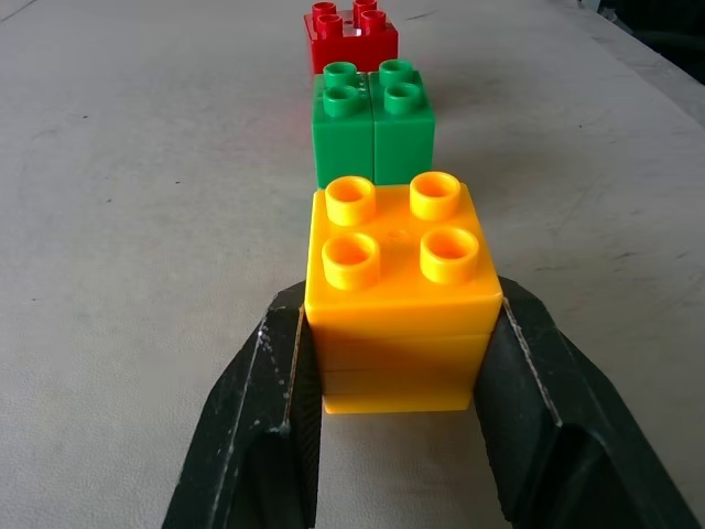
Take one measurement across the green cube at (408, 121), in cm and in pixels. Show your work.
Real size ~ 1.6 cm
Endpoints: (374, 123), (434, 120)
Apparent size = sqrt((434 - 374)**2 + (123 - 120)**2) = 60 px
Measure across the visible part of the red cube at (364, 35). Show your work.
Real size ~ 3.2 cm
Endpoints: (308, 38), (396, 34)
Apparent size = sqrt((396 - 308)**2 + (38 - 34)**2) = 88 px
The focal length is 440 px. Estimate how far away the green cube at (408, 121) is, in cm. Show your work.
Distance = focal length * real size / apparent size = 440 * 1.6 / 60 = 11.7 cm
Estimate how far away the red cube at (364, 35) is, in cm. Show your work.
Distance = focal length * real size / apparent size = 440 * 3.2 / 88 = 16.0 cm
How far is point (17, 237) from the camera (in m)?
0.140
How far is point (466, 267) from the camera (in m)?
0.071
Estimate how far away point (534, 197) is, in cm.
14.4
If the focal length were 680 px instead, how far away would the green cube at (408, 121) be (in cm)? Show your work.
Distance = focal length * real size / apparent size = 680 * 1.6 / 60 = 18.1 cm
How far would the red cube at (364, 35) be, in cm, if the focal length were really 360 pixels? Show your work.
Distance = focal length * real size / apparent size = 360 * 3.2 / 88 = 13.1 cm
